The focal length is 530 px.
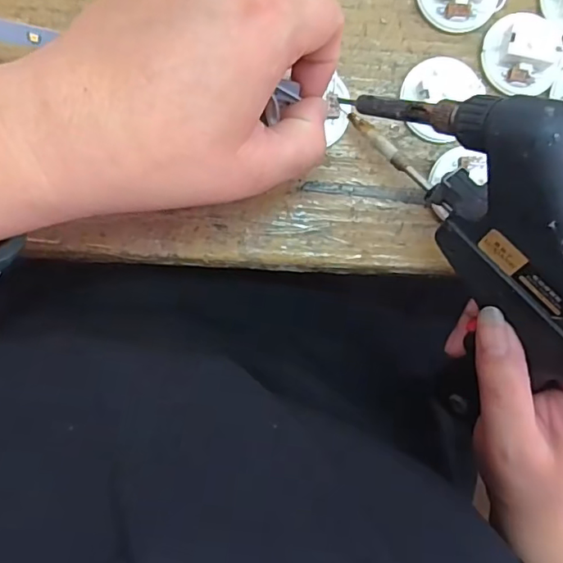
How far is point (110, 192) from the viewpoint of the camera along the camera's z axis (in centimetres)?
16.9

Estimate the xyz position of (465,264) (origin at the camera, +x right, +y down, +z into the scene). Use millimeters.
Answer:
(75, -7, 212)

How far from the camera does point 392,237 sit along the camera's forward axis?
0.251 metres

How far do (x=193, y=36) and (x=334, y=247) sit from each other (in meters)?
0.122

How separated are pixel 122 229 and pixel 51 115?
98 mm

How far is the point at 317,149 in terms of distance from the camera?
0.672ft

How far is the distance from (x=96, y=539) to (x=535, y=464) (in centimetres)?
17.2

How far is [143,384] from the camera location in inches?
6.60

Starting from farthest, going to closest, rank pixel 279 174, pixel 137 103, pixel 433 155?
1. pixel 433 155
2. pixel 279 174
3. pixel 137 103

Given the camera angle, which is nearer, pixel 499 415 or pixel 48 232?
pixel 499 415

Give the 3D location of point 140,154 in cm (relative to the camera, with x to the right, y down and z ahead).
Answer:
(-4.2, -3.9, 16.2)

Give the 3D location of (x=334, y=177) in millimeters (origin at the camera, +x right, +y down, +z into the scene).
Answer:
(25, -49, 249)

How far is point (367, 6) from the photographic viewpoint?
0.791ft

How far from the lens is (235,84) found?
16.1 centimetres

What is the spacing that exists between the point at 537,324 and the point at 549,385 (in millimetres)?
43

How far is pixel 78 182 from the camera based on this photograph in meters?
0.165

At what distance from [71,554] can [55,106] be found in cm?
11.7

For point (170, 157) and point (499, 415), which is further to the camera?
point (499, 415)

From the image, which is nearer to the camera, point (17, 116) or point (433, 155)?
point (17, 116)

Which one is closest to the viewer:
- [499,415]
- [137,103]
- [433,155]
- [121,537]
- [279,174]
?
[121,537]

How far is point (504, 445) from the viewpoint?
0.722 feet

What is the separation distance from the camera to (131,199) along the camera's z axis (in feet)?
0.570

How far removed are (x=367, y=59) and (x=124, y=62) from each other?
0.129 m
